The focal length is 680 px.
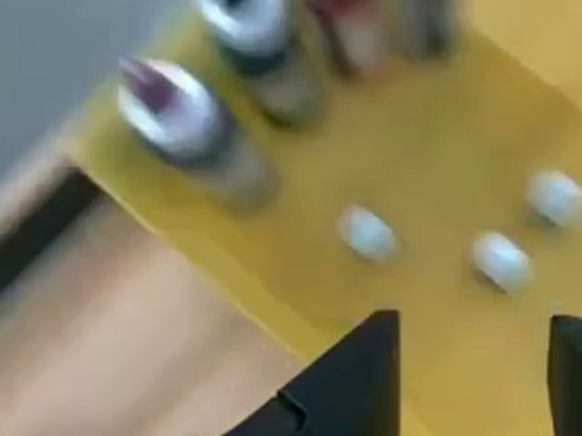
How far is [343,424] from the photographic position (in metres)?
0.07

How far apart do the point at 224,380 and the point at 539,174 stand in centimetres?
17.7

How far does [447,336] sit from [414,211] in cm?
6.1

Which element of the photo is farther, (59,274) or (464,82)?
(59,274)

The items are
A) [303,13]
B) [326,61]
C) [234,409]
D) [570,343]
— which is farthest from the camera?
[326,61]

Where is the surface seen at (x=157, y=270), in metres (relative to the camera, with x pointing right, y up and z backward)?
(-0.062, -0.025, -0.340)

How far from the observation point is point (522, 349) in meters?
0.29

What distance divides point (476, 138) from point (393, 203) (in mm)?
52

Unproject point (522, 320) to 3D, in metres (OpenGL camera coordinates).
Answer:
(0.106, -0.047, -0.297)

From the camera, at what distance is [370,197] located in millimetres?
326

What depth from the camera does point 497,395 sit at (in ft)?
0.96

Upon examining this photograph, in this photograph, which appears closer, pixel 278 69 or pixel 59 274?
pixel 278 69

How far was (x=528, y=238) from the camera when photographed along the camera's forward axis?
0.999 feet

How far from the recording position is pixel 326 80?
343mm

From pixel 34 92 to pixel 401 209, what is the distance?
0.88 metres

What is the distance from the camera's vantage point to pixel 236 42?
10.15 inches

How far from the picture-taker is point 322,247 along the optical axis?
32.5 cm

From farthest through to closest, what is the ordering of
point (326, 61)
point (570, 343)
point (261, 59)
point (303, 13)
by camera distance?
point (326, 61) > point (303, 13) > point (261, 59) > point (570, 343)

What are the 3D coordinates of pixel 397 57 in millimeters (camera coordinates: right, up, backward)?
(54, 81, -338)

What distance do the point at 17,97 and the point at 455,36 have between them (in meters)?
0.90

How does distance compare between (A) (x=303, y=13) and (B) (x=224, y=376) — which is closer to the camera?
(A) (x=303, y=13)

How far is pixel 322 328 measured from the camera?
31.6 centimetres
